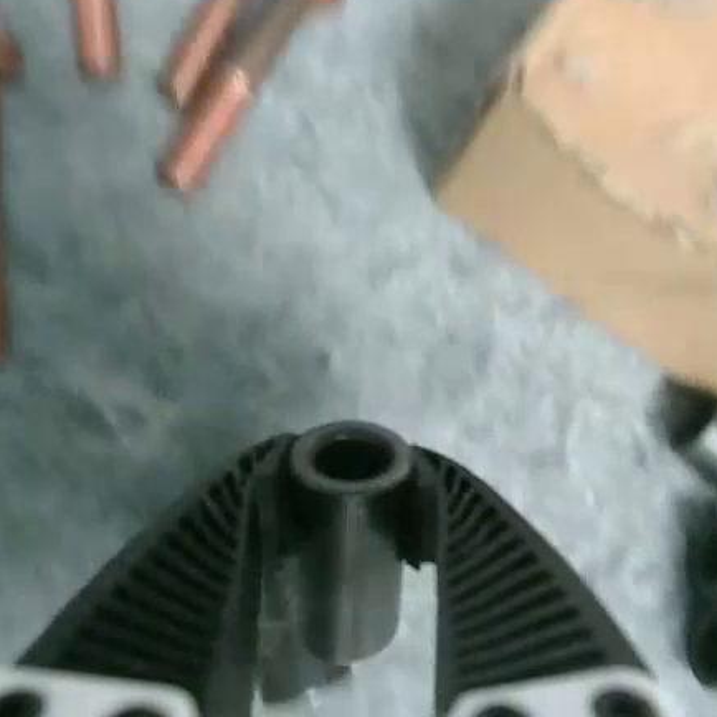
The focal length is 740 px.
Q: I'm trying to figure out the layout here. Is the metal sleeve at 352,468 on the left or the right of the cardboard box at 683,154 in the photo?
Options: left | right
A: left
Q: Is the metal sleeve at 352,468 slimmer than 3.3 centimeters?
Options: No | Yes
A: Yes
Q: Measured from the camera, is the cardboard box at 683,154 farther or closer than the metal sleeve at 352,468?
Options: closer | farther
A: farther
Q: In the image, should the cardboard box at 683,154 move up or down to reach the metal sleeve at 352,468?
Options: down | up
A: down
